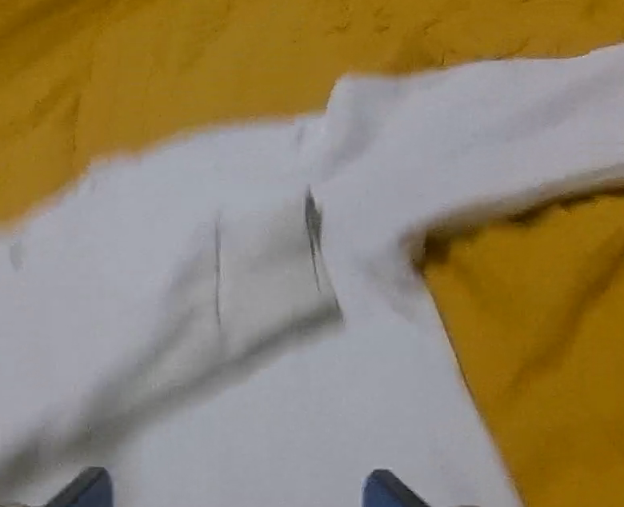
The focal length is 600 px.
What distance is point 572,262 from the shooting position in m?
0.213

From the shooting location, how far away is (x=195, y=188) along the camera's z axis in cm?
36.1

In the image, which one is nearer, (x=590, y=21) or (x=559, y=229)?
(x=559, y=229)

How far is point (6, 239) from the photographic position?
42.3cm

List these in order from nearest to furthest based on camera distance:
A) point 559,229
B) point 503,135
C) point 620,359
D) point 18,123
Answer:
point 620,359
point 559,229
point 503,135
point 18,123

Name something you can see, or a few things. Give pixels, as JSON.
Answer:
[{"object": "small white garment", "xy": [166, 312]}]

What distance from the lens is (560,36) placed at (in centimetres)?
36.3

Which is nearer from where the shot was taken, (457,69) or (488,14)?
(457,69)

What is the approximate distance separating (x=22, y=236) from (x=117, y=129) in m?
0.181

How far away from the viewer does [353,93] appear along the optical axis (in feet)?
1.199

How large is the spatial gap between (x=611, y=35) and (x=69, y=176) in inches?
18.05

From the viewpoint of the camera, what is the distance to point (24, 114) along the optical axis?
30.79 inches

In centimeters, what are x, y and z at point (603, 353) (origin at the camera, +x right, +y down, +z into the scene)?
(9.8, 2.9, 18.2)

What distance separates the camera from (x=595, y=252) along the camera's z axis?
0.694 feet

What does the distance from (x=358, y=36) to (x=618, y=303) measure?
36.6cm

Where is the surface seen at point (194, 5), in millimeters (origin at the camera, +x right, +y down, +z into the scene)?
(-162, -367, 822)

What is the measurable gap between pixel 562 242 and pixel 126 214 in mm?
263

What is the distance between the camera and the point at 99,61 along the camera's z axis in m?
0.802
